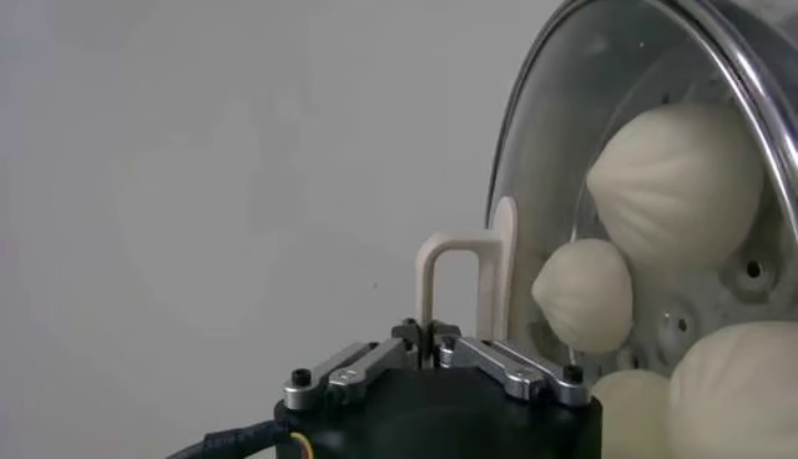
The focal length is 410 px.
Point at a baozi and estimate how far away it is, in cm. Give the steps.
Location: (582, 282)
Edges: (582, 240), (582, 351)
Size in pixels = 351 - 240 = 111 px
Physical size ≈ 7.2 cm
Depth = focal length × physical size / size in pixels = 410 × 7.2 / 111 = 26.6 cm
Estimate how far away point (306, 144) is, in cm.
49.6
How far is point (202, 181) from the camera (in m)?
0.502
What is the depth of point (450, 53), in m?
0.480
